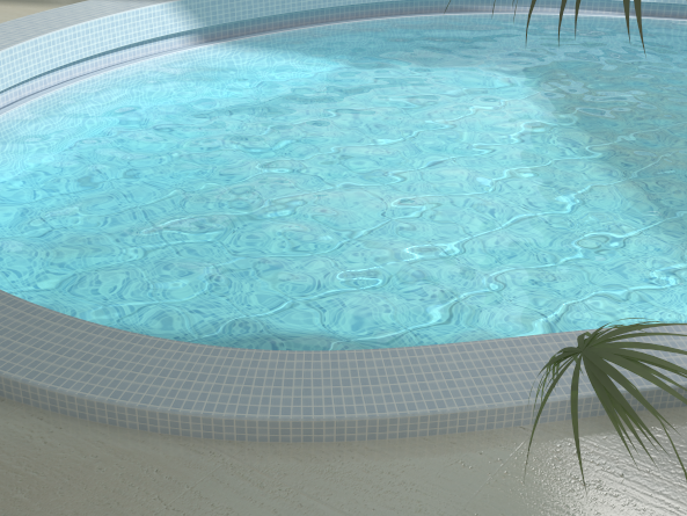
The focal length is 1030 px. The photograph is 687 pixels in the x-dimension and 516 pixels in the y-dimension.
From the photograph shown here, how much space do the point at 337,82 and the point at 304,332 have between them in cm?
294

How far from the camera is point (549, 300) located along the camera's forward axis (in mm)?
4111

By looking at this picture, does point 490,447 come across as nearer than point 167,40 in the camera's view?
Yes

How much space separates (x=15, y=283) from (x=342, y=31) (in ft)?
13.0

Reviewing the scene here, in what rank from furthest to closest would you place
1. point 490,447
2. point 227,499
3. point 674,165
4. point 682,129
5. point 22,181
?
1. point 682,129
2. point 674,165
3. point 22,181
4. point 490,447
5. point 227,499

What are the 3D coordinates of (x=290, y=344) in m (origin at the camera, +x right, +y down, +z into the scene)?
(-0.19, 0.32, 3.79)

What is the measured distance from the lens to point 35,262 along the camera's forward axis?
4310mm

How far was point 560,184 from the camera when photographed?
516 cm

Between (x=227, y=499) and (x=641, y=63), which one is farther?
(x=641, y=63)

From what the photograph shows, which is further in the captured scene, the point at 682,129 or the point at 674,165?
the point at 682,129

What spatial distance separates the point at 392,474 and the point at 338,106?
366cm

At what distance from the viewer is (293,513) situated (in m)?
2.61

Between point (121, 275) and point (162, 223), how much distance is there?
0.49m

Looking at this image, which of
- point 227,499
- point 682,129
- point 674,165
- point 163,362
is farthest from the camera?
point 682,129

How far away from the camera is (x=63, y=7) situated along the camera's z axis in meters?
6.50

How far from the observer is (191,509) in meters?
2.62

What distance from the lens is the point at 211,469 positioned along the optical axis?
109 inches

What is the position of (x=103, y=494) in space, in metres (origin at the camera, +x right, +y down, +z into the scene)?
(-0.61, 0.61, 2.67)

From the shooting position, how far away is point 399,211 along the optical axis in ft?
15.8

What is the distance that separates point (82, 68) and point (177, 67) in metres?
0.57

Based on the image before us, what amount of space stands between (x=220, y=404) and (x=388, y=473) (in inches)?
20.2

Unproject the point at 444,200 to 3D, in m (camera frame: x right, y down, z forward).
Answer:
(0.49, -0.28, 4.96)

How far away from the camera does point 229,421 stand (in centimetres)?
284
